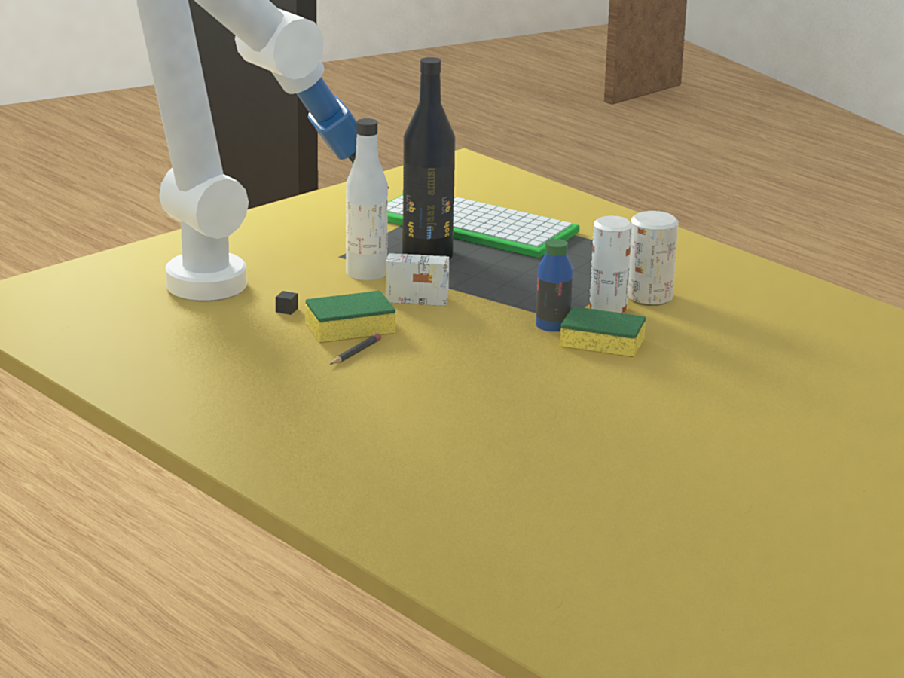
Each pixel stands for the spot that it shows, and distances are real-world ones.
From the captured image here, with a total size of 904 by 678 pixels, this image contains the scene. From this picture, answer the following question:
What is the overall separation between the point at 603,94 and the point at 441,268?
3.608 meters

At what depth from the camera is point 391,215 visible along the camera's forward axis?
3.074 meters

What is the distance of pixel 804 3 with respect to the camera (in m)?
6.267

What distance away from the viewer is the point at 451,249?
2949 mm

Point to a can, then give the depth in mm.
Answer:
(652, 258), 2772 mm

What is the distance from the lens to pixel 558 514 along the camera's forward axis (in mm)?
2255

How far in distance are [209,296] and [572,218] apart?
2.103 ft

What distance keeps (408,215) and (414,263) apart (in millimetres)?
164

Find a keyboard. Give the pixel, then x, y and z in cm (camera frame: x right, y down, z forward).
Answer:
(498, 227), at (7.1, -17.1, 302.8)

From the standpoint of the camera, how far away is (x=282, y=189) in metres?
4.290

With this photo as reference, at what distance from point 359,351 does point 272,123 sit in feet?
5.583

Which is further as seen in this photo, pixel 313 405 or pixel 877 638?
pixel 313 405

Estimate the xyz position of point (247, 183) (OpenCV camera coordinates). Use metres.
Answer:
(-0.453, -0.345, 4.382)

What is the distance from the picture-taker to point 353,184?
110.98 inches

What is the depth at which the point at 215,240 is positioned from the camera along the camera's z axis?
277.7 cm

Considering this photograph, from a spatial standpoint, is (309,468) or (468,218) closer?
(309,468)

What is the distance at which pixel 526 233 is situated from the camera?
3008 millimetres

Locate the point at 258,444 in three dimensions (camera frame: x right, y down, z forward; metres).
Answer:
(-0.234, 0.128, 2.395)
